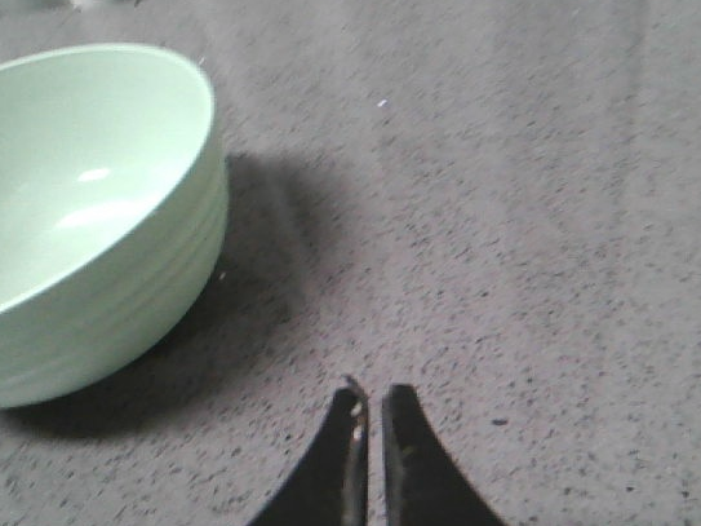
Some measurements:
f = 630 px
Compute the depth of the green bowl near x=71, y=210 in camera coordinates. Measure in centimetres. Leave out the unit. 36.3
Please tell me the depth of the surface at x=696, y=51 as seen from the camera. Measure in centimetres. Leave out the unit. 38.4
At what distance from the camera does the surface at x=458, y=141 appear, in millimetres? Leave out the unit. 371
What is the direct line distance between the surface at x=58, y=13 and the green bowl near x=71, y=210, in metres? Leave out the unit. 0.399
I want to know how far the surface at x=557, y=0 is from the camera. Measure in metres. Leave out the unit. 0.466
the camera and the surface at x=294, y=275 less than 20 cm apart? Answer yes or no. no
